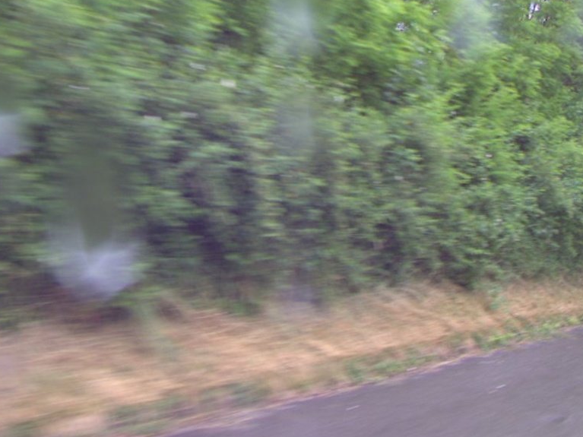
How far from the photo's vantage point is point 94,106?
18.4 feet

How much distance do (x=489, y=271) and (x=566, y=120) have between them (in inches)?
227

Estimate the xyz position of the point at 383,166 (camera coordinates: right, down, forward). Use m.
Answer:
(1.04, -0.58, 9.09)

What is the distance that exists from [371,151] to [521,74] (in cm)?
676

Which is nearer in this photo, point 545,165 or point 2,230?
point 2,230

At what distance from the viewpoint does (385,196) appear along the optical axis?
27.0ft

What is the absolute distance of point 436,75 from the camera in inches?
411

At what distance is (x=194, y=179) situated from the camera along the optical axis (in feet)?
21.7

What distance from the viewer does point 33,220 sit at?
17.2 feet

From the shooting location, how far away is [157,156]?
5896 mm

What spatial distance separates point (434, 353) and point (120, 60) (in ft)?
14.4

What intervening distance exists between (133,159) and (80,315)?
1243mm

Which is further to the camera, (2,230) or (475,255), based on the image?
(475,255)

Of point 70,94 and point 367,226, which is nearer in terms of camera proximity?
point 70,94

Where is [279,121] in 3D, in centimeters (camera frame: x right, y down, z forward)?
(-14, -89, 731)

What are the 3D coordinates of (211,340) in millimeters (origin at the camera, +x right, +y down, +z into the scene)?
(-682, 994, 6318)

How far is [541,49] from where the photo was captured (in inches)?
588

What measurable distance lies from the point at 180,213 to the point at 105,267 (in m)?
1.15

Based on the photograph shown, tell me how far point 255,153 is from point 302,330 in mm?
1692

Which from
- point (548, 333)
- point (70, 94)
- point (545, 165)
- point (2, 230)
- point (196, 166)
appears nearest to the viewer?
point (2, 230)

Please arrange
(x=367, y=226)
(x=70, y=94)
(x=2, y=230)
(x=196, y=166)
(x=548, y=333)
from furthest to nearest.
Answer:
(x=548, y=333) → (x=367, y=226) → (x=196, y=166) → (x=70, y=94) → (x=2, y=230)

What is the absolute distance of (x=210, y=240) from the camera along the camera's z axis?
7.22 m

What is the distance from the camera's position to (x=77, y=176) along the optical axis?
5847mm
